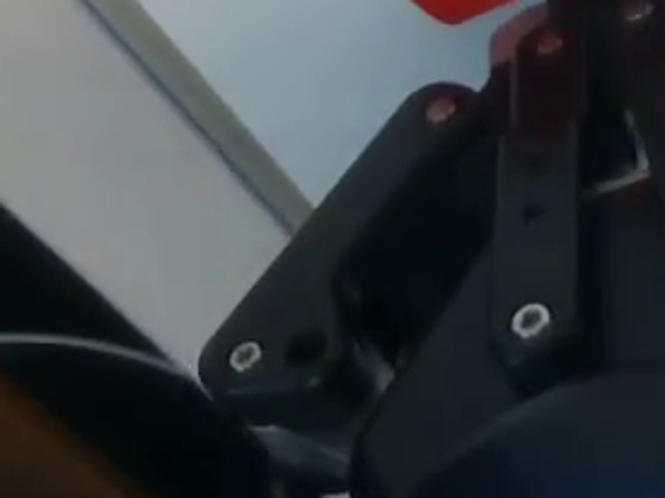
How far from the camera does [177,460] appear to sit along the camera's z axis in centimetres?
87.8

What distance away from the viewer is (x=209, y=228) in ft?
1.598

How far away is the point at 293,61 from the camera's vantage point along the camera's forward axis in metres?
0.378

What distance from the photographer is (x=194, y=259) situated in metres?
0.511

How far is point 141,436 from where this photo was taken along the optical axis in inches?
33.85

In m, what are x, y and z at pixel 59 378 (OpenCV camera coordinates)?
(-0.146, 0.069, 0.810)

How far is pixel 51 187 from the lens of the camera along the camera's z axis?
49.8 cm

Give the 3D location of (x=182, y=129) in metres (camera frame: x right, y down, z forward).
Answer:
(-0.044, -0.035, 0.436)

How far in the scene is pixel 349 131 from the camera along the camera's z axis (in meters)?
0.398

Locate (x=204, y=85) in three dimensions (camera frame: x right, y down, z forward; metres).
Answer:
(-0.035, -0.045, 0.402)

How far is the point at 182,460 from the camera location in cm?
87.8

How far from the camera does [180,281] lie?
0.531 meters
